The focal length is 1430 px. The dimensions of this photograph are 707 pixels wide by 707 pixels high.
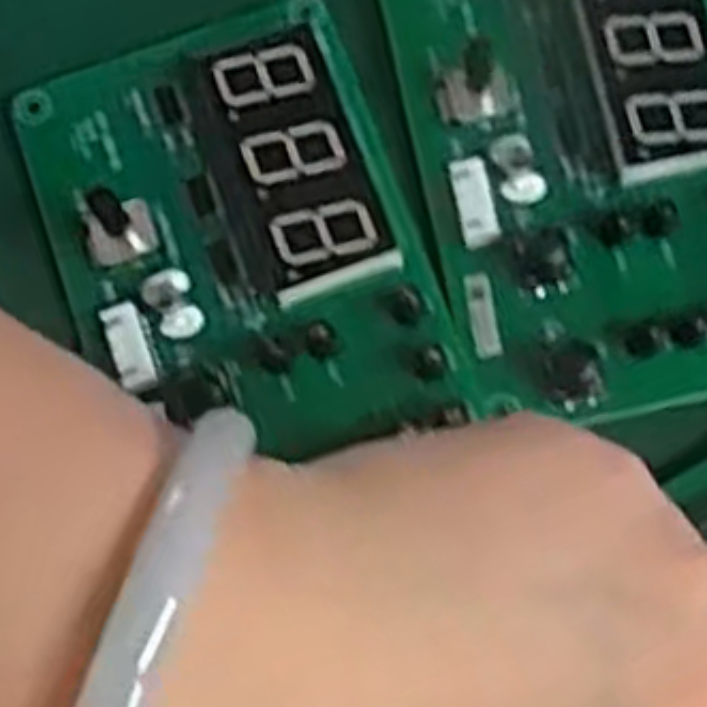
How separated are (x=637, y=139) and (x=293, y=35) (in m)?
0.08

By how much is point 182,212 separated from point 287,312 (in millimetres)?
34

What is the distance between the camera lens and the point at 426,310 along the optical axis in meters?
0.31

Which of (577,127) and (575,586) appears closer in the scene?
(575,586)

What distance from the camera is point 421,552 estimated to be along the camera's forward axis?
197 mm

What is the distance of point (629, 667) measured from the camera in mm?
198

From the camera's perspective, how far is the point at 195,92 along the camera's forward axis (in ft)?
1.05

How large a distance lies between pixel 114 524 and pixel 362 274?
12.7 centimetres

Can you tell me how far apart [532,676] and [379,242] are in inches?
5.08

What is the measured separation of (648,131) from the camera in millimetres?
311

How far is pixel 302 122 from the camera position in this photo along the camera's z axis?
1.019ft

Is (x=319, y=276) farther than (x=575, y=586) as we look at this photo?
Yes

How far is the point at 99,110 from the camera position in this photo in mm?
324

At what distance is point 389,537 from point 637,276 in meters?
0.13

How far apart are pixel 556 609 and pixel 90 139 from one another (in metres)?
0.18

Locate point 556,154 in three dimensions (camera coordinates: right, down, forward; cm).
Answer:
(4.6, -4.5, 31.9)

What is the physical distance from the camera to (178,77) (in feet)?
1.05

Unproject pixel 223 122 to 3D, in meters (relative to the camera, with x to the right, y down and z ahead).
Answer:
(-0.029, -0.051, 0.317)

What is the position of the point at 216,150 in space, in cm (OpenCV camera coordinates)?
(-3.0, -4.5, 31.6)

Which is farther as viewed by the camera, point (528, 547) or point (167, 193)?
point (167, 193)

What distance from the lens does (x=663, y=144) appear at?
0.31 metres
